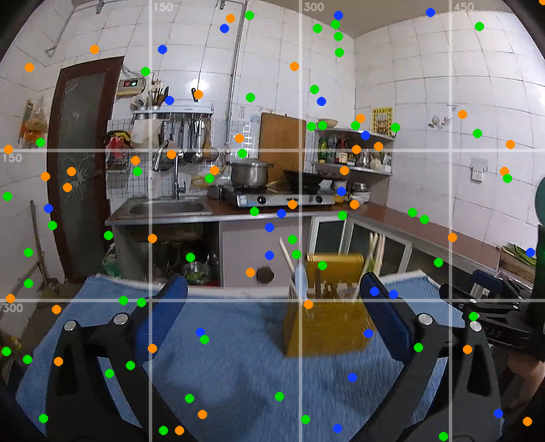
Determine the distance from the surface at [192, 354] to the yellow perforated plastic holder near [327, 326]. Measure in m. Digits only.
0.225
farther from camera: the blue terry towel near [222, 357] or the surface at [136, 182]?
surface at [136, 182]
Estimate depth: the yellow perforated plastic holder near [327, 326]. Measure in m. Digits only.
0.279
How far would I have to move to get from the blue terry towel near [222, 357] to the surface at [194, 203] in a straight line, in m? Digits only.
1.111
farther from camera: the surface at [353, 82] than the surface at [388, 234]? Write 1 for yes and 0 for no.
1
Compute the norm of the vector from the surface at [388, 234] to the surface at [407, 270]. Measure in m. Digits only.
0.248
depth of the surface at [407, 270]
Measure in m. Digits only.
1.022
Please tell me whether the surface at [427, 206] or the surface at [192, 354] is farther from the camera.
surface at [427, 206]
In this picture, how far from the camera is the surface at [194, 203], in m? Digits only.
1.268
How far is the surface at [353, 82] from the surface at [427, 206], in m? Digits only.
1.539
